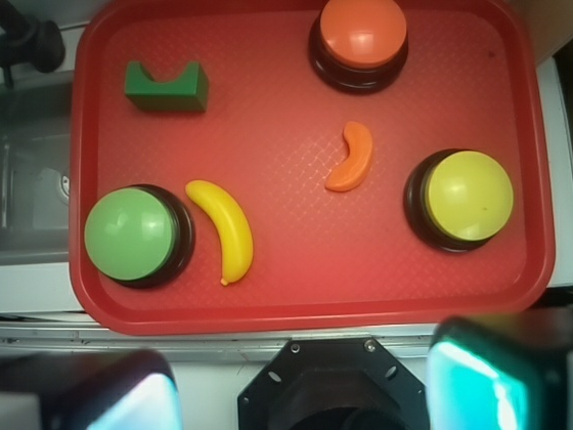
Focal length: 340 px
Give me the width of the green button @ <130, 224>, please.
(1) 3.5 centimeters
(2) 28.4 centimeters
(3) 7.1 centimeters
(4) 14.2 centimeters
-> (3)
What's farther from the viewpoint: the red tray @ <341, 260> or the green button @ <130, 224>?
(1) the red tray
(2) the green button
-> (1)
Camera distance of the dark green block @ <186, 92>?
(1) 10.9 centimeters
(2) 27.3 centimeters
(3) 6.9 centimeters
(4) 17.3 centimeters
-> (2)
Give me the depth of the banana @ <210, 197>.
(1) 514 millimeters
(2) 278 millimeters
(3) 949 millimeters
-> (2)
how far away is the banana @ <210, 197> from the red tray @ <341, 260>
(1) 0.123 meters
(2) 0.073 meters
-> (1)
